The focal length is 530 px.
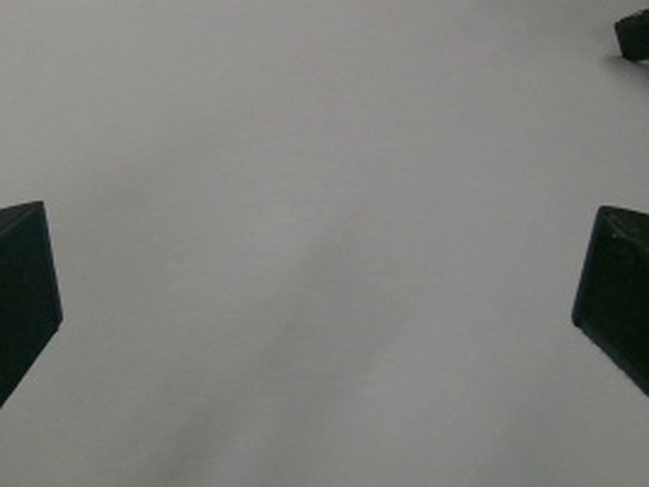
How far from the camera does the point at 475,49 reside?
272 mm

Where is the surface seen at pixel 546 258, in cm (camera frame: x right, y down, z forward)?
(8.7, 0.6, 21.4)

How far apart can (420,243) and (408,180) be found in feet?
0.100

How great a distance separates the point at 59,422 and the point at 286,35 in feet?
0.658

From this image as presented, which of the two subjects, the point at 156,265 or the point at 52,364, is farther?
the point at 156,265

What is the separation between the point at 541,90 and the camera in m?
0.263

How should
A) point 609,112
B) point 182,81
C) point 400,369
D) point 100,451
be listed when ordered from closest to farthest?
point 100,451 < point 400,369 < point 182,81 < point 609,112

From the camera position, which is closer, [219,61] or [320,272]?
[320,272]

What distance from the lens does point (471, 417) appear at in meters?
0.176

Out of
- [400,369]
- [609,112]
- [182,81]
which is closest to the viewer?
[400,369]

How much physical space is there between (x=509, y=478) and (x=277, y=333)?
8.6 centimetres

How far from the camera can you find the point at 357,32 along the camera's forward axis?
268mm

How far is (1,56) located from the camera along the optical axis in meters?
0.227

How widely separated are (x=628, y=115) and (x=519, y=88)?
5.4 centimetres

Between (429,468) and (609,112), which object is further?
(609,112)

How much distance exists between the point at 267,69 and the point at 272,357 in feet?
0.460

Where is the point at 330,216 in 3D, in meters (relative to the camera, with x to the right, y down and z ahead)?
(0.002, -0.011, 0.209)

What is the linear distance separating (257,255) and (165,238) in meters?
0.035

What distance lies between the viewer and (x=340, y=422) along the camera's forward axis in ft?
0.554

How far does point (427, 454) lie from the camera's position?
0.168 meters

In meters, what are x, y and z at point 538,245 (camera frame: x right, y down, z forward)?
(0.085, 0.001, 0.217)

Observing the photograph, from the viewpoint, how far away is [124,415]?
159mm

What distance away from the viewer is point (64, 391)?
16.0 cm
